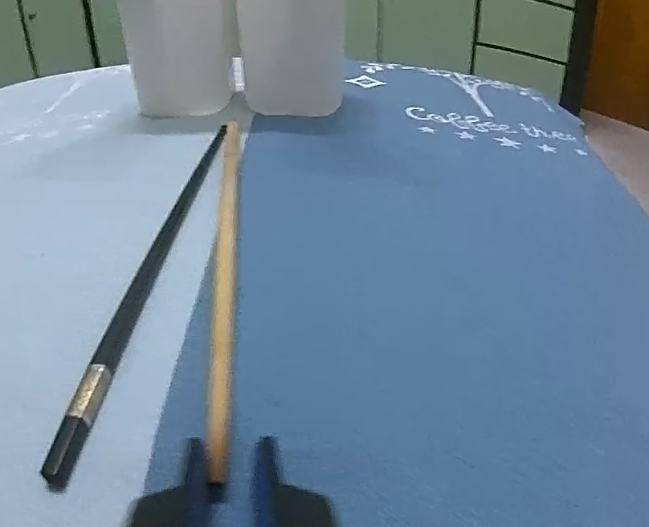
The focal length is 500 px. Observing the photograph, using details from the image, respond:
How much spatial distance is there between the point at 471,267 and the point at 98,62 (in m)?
2.370

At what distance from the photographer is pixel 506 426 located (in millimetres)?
136

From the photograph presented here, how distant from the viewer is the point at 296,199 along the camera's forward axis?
229mm

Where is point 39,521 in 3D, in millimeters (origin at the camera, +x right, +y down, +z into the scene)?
(-72, 66, 99)

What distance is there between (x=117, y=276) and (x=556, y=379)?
6.54 inches

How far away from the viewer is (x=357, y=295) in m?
0.178

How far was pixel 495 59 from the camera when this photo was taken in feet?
5.708

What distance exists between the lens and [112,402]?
0.133 metres

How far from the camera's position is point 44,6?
1.602 meters

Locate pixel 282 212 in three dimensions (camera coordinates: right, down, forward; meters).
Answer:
(-0.018, -0.023, 0.221)

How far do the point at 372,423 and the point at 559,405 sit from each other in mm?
64

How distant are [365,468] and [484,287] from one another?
0.094m

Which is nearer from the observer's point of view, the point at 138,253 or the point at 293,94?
the point at 138,253

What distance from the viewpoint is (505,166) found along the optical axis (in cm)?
27.7

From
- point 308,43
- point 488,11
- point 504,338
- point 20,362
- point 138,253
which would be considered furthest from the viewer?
point 488,11

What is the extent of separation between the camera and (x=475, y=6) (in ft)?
5.349

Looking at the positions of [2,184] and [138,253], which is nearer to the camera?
[138,253]

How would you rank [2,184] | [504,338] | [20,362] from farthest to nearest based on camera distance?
[2,184]
[504,338]
[20,362]

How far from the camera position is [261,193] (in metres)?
0.233

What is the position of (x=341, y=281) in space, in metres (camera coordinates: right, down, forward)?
(0.006, 0.007, 0.183)

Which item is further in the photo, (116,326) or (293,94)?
(293,94)

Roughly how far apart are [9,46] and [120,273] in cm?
187.4

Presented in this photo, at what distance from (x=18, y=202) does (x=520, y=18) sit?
190.1cm
